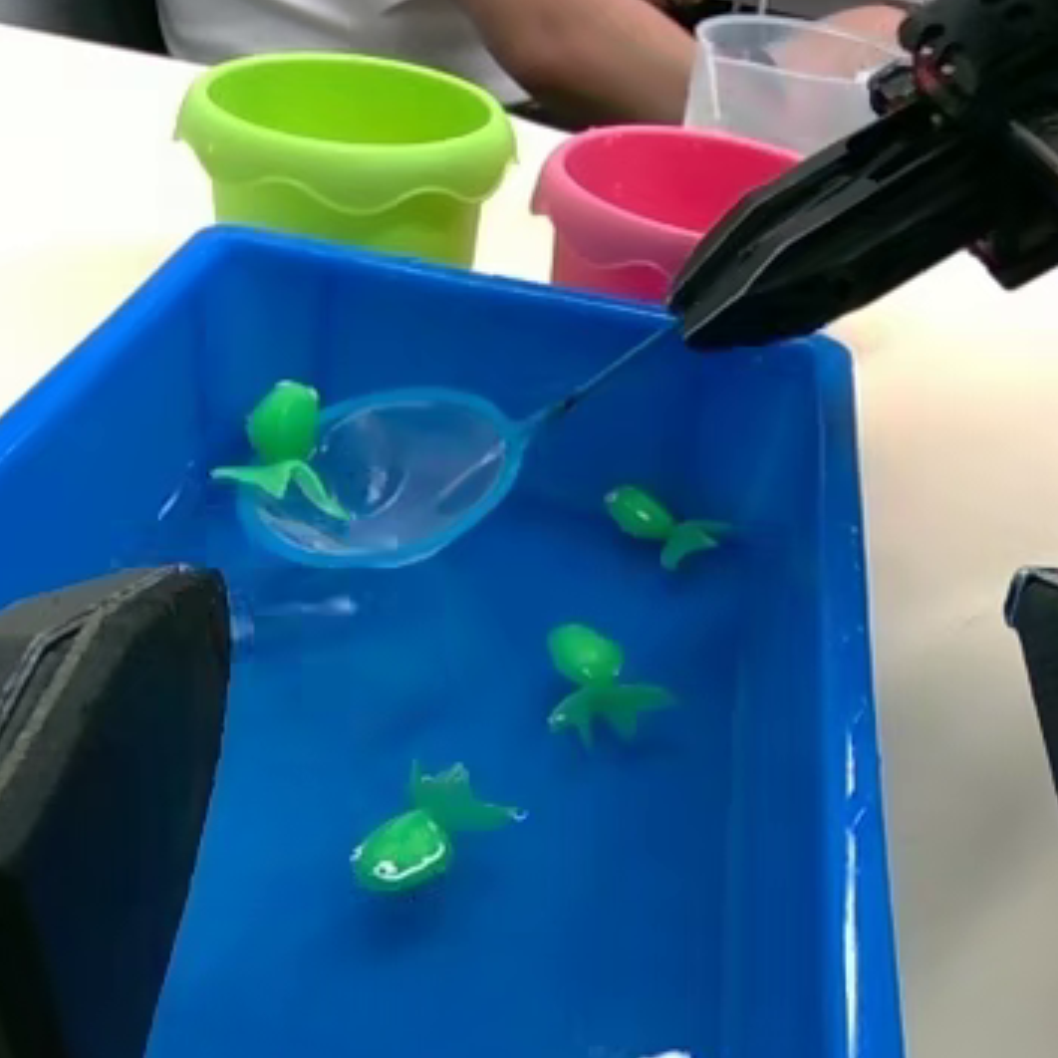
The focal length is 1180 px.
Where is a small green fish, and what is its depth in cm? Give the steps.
Position in the image: (638, 512)
Endpoints: (609, 510), (703, 549)
Size in the image = √((703 − 609)² + (549 − 510)²) = 102 px
Physical size ≈ 3.0 cm
Depth = focal length × physical size ÷ size in the image = 1180 × 3.0 ÷ 102 = 34.7 cm
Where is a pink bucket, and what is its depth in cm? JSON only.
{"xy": [617, 243], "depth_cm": 33.8}
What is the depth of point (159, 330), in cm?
30.1
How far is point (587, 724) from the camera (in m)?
0.29
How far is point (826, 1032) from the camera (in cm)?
17.0
